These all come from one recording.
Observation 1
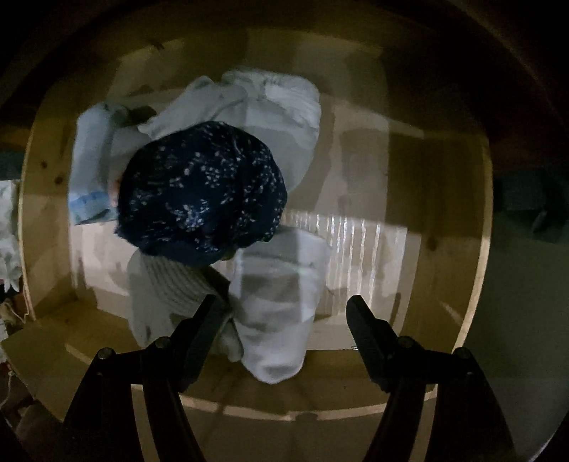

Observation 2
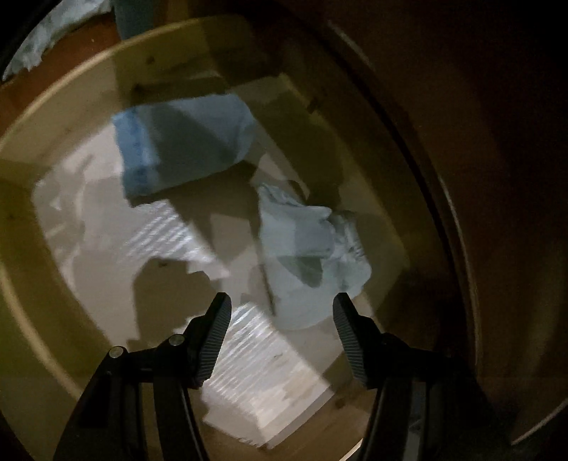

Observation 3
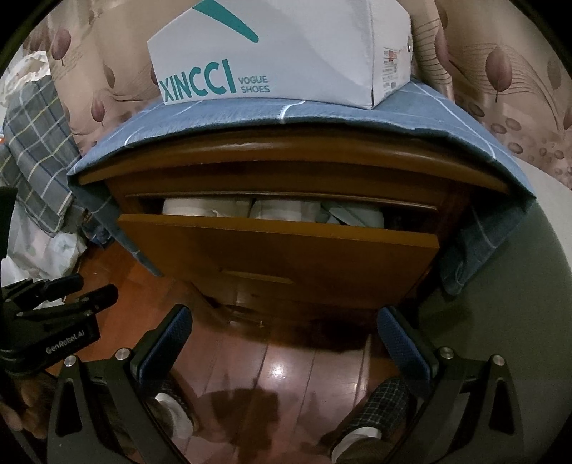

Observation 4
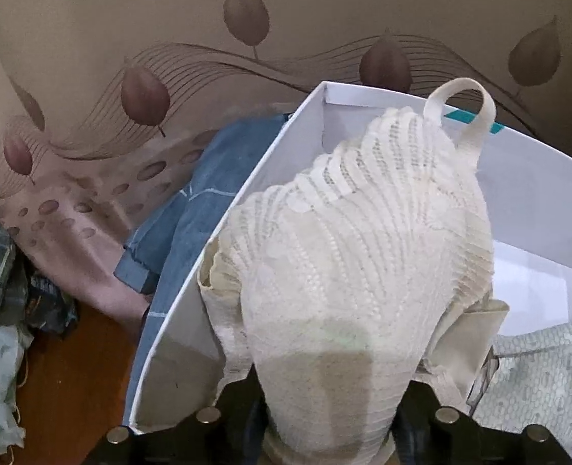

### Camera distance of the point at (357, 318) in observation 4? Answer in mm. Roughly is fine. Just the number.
74

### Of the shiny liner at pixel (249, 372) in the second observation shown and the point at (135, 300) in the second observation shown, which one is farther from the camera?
shiny liner at pixel (249, 372) in the second observation shown

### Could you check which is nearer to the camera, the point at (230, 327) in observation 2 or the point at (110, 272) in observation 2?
point at (110, 272) in observation 2

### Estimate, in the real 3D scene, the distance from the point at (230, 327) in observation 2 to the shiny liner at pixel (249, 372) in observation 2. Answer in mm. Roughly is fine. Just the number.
42

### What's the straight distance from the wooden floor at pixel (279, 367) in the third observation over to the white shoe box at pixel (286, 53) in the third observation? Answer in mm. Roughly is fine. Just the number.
538

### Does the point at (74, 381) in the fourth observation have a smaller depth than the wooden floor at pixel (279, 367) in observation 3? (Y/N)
N

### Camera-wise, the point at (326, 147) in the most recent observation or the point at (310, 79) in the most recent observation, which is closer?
point at (326, 147) in the most recent observation

